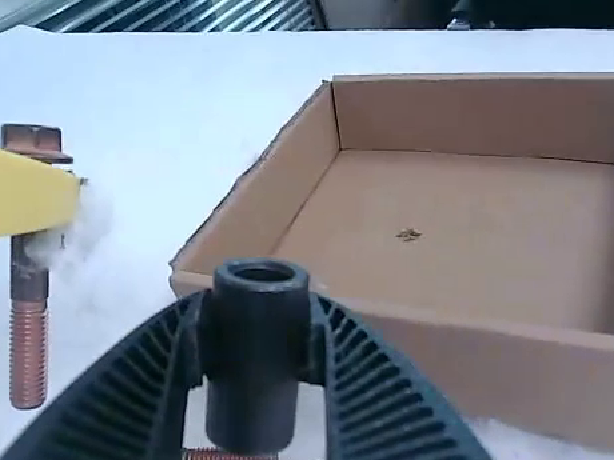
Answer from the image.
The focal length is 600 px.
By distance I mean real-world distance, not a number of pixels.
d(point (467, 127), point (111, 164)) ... 247 millimetres
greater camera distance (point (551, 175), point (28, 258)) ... point (551, 175)
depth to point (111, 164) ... 419 millimetres
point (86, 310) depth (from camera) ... 290 millimetres
